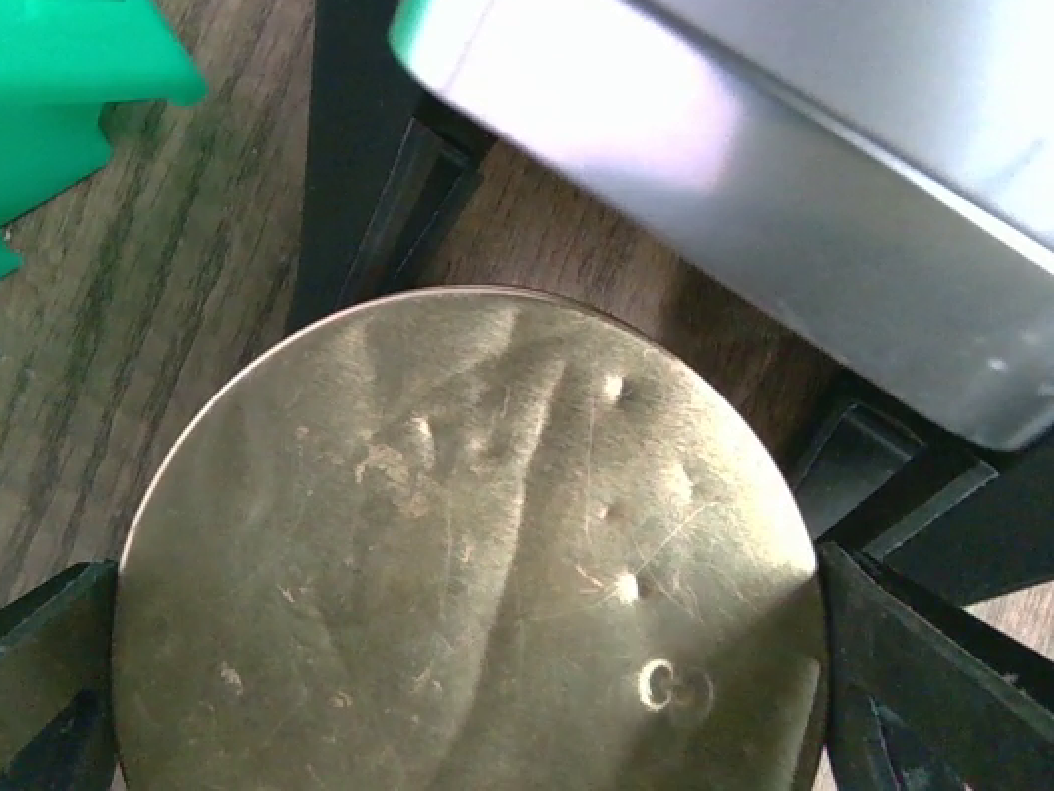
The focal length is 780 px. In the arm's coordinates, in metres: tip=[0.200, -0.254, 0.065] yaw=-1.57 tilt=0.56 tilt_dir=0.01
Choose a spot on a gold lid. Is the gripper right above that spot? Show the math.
Gold lid: at (467, 515)
Spot straight below the gripper: (469, 604)
Gap right in the image ≈ 0.000 m
Gap up in the image ≈ 0.011 m
Image right, in the arm's axes = (cos(yaw), sin(yaw)) = (cos(-1.57), sin(-1.57)) = (0.001, -1.000)
Image up, in the arm's axes = (-sin(yaw), cos(yaw)) = (1.000, 0.001)
Move = gap right · image right + gap up · image up = 0.000 · (0.001, -1.000) + 0.011 · (1.000, 0.001) = (0.011, 0.000) m
Target = tip + move = (0.200, -0.254) + (0.011, 0.000) = (0.211, -0.254) m
Distance to move = √(0.011² + 0.000²) = 0.011 m
Lined up (within 0.02 m)? 0.011 < 0.02, so yes
